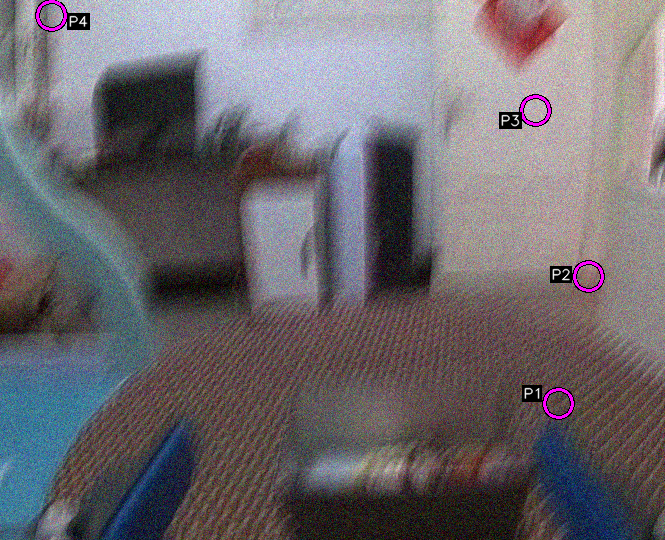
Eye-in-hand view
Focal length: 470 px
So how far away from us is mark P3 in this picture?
The camera is 2.006 meters from mark P3.
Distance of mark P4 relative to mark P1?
I'd say 2.556 meters.
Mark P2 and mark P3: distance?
My estimate is 0.967 meters.
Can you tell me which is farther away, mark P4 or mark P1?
My answer is mark P4.
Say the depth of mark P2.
It's about 2.311 meters away.
